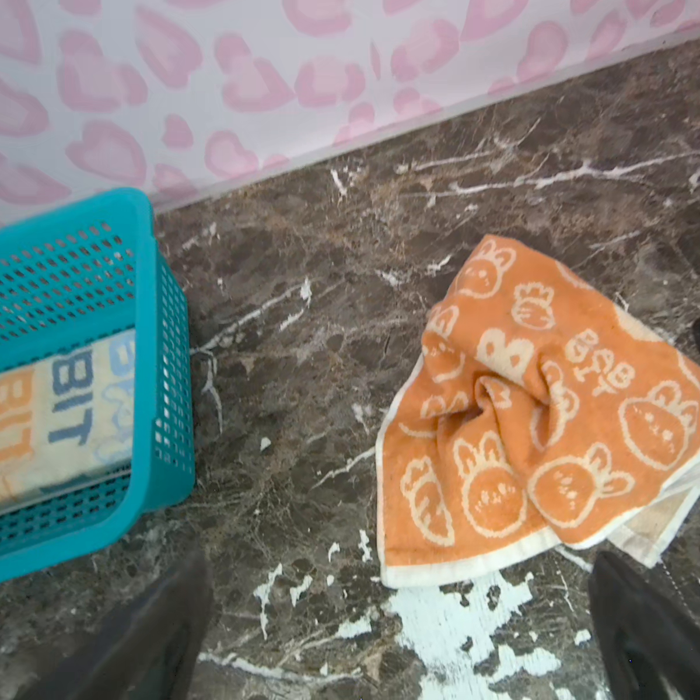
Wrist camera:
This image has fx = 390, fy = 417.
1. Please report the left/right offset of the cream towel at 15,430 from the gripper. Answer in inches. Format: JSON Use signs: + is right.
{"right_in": -13.5}
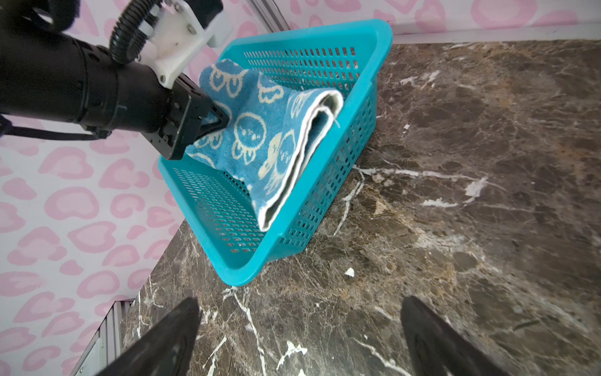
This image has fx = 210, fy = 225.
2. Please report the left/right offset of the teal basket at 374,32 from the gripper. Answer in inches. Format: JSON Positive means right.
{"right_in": 2.8}
